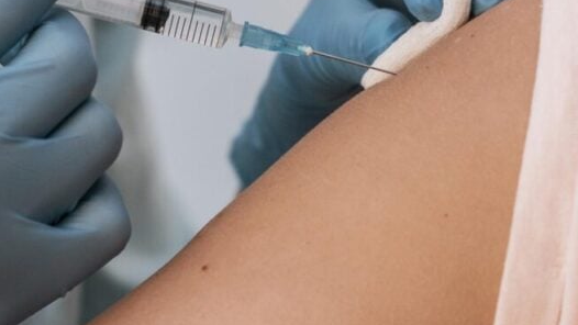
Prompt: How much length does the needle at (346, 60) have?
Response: approximately 24 millimetres

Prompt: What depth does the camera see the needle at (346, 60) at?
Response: approximately 421 millimetres

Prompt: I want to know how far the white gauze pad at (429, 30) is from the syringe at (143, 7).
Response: approximately 76 millimetres

